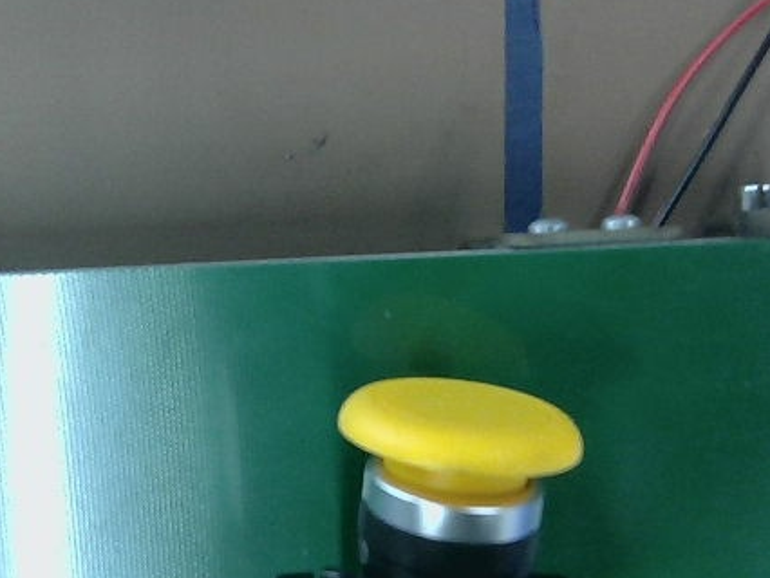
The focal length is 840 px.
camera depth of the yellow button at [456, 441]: 13.9cm
